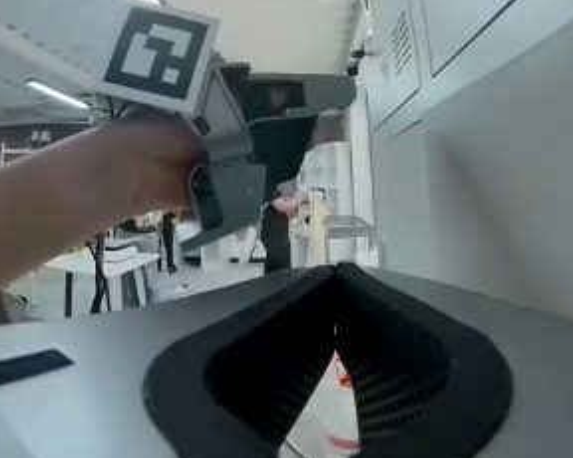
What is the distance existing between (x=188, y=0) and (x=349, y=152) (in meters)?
2.881

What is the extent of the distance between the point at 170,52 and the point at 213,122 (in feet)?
0.159

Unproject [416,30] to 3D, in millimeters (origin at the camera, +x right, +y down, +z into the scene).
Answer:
(125, -184, 225)

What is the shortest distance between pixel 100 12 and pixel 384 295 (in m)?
3.353

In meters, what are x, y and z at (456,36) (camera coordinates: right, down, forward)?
(0.118, -0.127, 0.156)

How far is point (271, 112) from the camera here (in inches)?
7.69

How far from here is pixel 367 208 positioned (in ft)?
13.057

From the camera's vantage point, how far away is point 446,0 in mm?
156

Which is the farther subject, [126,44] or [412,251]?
[412,251]

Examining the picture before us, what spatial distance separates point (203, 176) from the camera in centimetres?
19.8

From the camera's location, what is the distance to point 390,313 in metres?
0.086

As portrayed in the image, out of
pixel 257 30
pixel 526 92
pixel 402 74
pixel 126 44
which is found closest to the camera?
pixel 526 92

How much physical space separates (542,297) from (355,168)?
4.017 meters

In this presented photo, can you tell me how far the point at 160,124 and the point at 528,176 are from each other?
205 millimetres

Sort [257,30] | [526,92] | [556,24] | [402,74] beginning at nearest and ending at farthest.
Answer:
[556,24] < [526,92] < [402,74] < [257,30]

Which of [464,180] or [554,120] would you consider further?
[464,180]

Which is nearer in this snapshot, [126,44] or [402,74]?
[126,44]

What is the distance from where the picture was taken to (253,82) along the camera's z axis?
0.598ft

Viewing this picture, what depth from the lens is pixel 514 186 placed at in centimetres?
12.6

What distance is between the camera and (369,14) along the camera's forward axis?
0.421m

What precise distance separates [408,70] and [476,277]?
0.220 metres

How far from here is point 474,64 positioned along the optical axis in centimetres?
14.1

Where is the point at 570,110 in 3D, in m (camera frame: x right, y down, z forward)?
(0.108, -0.036, 0.078)
